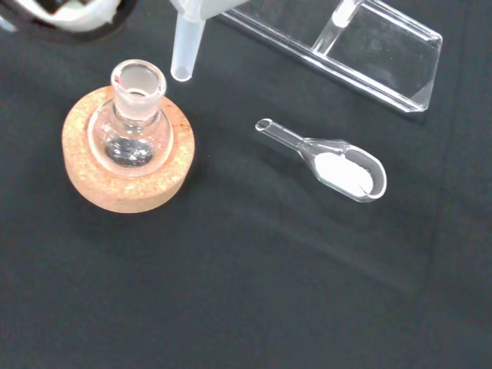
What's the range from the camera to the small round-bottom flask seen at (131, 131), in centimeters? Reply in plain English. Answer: The depth of the small round-bottom flask seen at (131, 131) is 26.8 centimeters.
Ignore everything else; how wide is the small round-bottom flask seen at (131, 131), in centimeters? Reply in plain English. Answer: Edge to edge, the small round-bottom flask seen at (131, 131) spans 4.5 centimeters.
